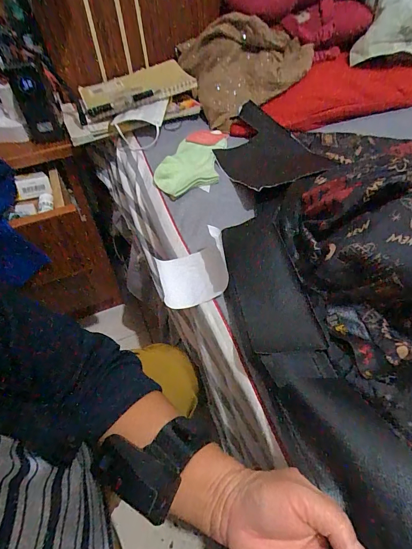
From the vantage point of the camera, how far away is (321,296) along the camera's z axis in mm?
338

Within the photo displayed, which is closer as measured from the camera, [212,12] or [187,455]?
[187,455]

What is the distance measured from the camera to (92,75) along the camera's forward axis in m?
0.660

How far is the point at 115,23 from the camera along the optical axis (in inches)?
23.84

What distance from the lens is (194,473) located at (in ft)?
0.869

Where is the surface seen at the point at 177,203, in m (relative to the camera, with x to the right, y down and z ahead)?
(-0.042, -0.106, 0.496)

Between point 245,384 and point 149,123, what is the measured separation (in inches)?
17.94

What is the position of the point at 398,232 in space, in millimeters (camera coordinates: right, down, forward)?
(172, -38, 298)

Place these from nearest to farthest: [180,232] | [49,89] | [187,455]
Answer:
[187,455]
[180,232]
[49,89]

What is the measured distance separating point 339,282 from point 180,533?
0.610m

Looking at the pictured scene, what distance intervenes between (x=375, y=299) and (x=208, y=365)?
201mm

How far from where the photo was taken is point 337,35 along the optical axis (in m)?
0.693

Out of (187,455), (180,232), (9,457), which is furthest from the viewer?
(180,232)

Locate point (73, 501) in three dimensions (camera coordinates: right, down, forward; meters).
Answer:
(-0.091, 0.155, 0.228)

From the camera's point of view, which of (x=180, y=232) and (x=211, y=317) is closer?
(x=211, y=317)

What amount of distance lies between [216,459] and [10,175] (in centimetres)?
53.9

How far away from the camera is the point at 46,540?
20.8 cm

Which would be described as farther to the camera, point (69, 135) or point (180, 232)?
point (69, 135)

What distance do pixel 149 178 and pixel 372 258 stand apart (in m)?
0.363

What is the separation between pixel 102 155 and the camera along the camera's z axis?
0.648 metres

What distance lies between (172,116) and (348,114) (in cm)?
34.5

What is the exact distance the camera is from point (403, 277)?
296mm

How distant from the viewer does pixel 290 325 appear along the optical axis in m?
0.342
